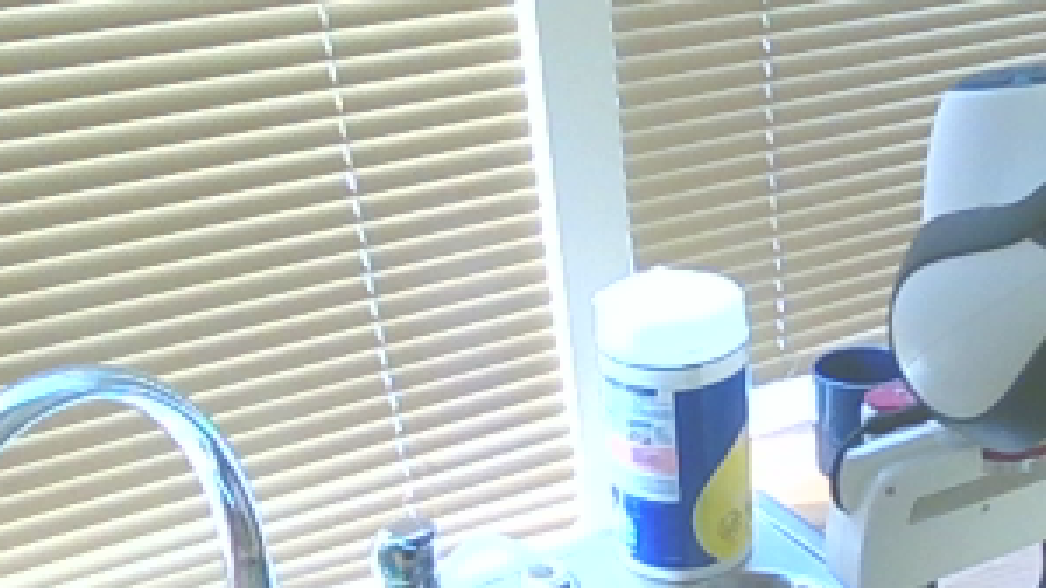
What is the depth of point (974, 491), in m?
0.72
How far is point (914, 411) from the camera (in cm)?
69.4
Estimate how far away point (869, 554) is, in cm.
69.3
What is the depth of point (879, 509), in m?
0.69
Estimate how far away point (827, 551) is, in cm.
71.6
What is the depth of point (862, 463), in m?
0.69
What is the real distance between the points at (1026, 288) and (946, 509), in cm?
21.3
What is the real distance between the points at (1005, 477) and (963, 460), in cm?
3.7
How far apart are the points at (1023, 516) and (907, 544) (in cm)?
7.5
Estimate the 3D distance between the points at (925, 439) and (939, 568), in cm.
7.2
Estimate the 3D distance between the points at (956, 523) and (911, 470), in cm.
4.9
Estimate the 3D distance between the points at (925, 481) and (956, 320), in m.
0.17
